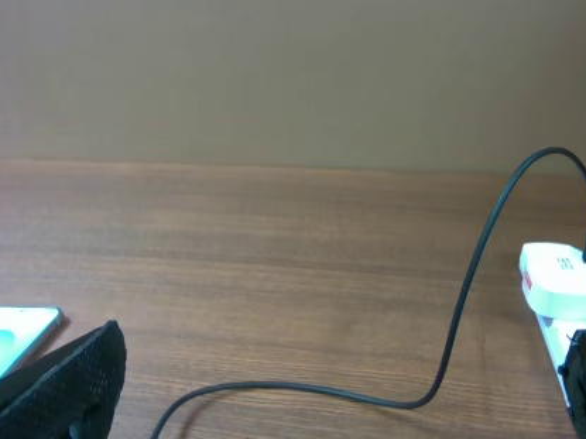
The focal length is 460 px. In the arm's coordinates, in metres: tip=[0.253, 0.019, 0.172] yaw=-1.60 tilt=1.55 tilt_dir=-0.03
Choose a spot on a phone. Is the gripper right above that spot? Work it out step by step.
Phone: pixel (9, 331)
Where the gripper would land: below the picture
Gap right in the picture ≈ -0.262 m
Gap up in the picture ≈ 0.192 m
Picture right, in the arm's axes = (cos(yaw), sin(yaw)) = (cos(-1.60), sin(-1.60)) = (-0.029, -1.000)
Picture up, in the arm's axes = (-sin(yaw), cos(yaw)) = (1.000, -0.029)
Move = gap right × picture right + gap up × picture up = -0.262 × (-0.029, -1.000) + 0.192 × (1.000, -0.029) = (0.200, 0.256) m
New position = tip + move = (0.253, 0.019) + (0.200, 0.256) = (0.453, 0.275) m
Length of the move = √(0.200² + 0.256²) = 0.325 m
Lined up (within 0.02 m)? 0.325 ≥ 0.02, so no
